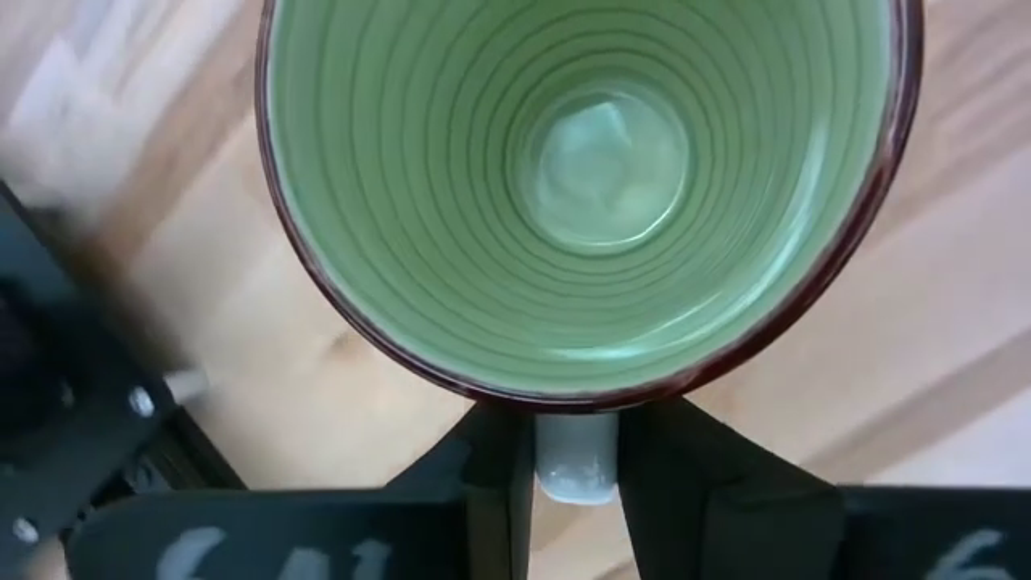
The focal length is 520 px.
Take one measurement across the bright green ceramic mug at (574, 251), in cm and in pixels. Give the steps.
Real span ≈ 7.5 cm
Endpoints: (298, 251), (851, 251)
Span in the image = 851 - 298 = 553 px
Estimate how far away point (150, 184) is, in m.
0.21
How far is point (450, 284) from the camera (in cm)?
9.4
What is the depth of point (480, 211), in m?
0.11
